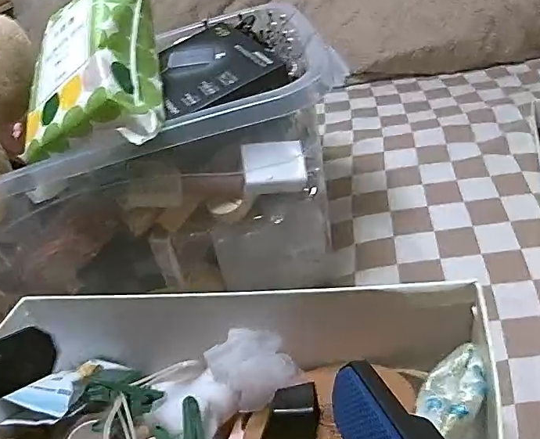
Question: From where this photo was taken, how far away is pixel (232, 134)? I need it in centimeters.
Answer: Approximately 34.1 centimeters.

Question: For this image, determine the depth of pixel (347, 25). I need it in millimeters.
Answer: Approximately 745 millimeters.

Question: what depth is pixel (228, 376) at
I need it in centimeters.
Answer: Approximately 25.5 centimeters.

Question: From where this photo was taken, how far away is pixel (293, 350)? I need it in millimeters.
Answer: Approximately 279 millimeters.

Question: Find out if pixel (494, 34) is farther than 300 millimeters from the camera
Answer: Yes.

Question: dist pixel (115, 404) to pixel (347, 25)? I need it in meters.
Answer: Approximately 0.681 meters.

